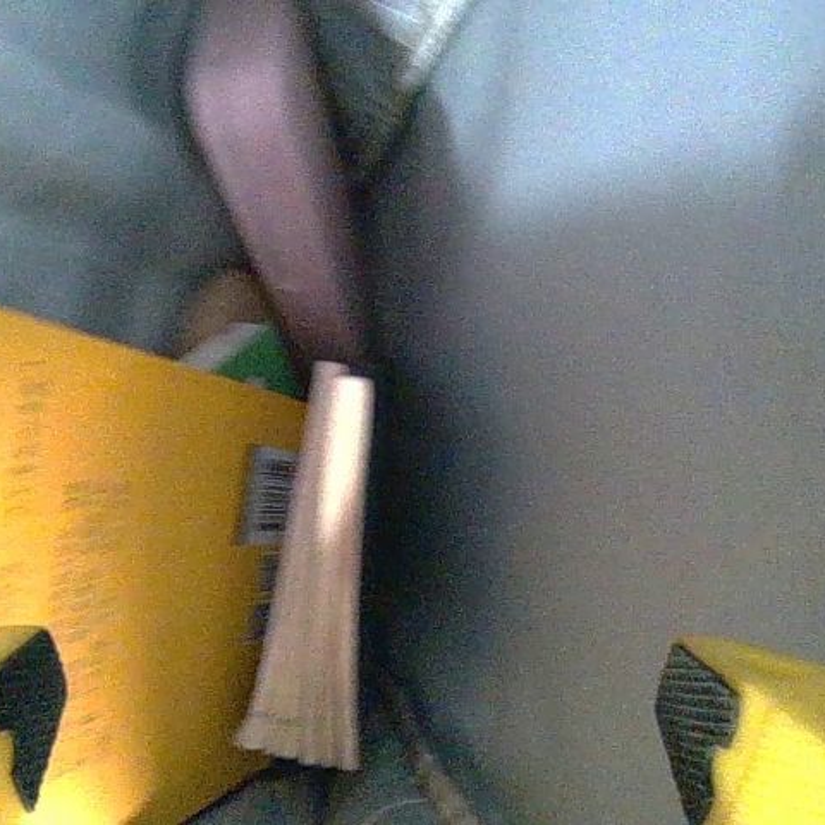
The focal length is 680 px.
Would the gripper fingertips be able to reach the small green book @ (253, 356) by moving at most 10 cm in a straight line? No
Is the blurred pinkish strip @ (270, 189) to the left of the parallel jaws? Yes
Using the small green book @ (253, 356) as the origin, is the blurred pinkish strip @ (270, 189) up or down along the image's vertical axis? Up
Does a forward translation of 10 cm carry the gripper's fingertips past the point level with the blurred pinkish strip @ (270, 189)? No
